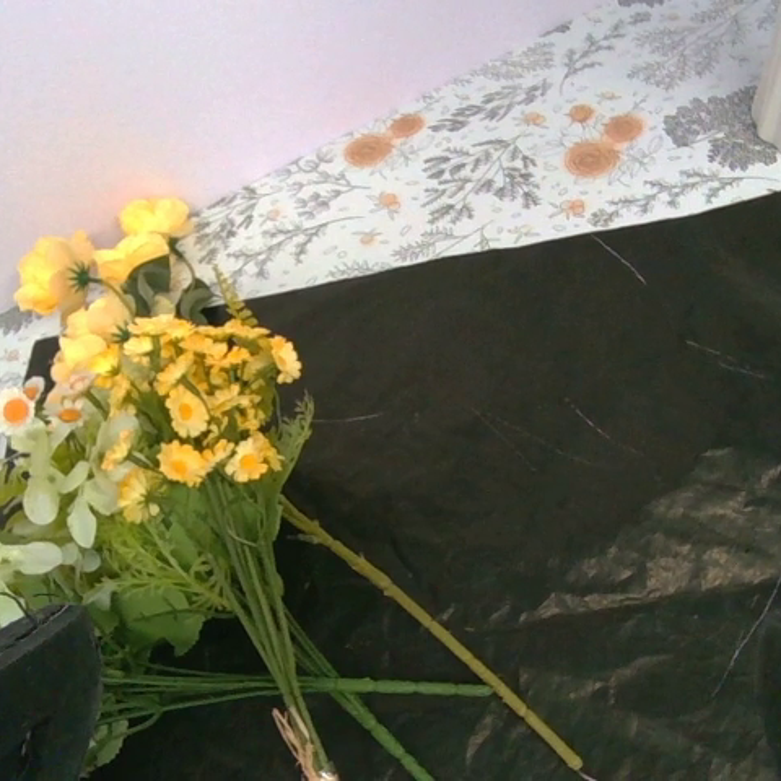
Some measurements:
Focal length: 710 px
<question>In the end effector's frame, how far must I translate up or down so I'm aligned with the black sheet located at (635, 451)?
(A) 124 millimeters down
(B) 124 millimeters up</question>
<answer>A</answer>
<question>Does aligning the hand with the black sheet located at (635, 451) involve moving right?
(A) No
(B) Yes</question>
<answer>B</answer>
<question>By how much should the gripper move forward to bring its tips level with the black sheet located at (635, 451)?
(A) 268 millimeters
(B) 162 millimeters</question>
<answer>A</answer>
